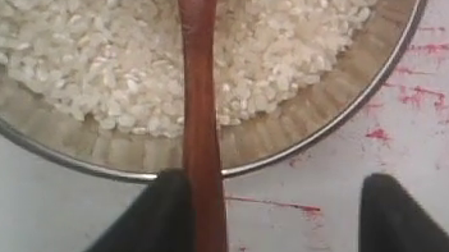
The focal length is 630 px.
<question>From the wrist camera's point of view, how high or low is the reddish-brown wooden spoon located at (199, 54) relative to the gripper's aim (centimeters)?</question>
<answer>Moving 1.7 centimetres up aligns it.</answer>
<question>If the gripper were to line up with the reddish-brown wooden spoon located at (199, 54), would it shift left or right?</question>
<answer>That's left.</answer>
<question>how much do we shift the wrist sideways to center the fingers on the steel bowl located at (378, 42)
(in centimeters)</question>
<answer>3.1 centimetres right, more or less.</answer>
<question>From the fingertips, how far forward (along the gripper axis) is the reddish-brown wooden spoon located at (199, 54) (centimeters)?</question>
<answer>Close to 6.4 centimetres.</answer>
